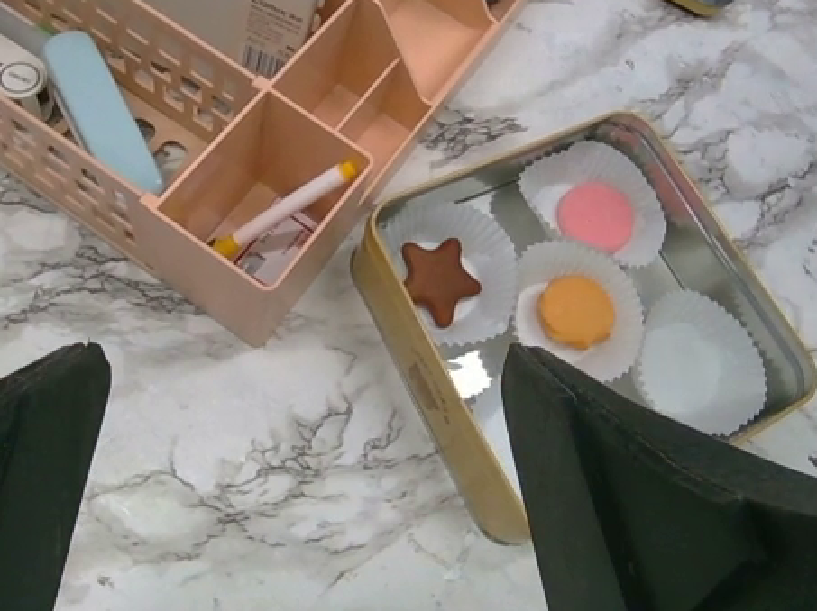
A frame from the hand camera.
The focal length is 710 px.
one word, left or right: which side of the gold tin near (698, 256) is the white paper cup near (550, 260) on in the picture?
left
Seen in this image, does the pink round cookie near (594, 211) lie left or right of the gripper?
right
To get to the brown star cookie near (439, 282), must the gold tin near (698, 256) move right or left in the picture?
left
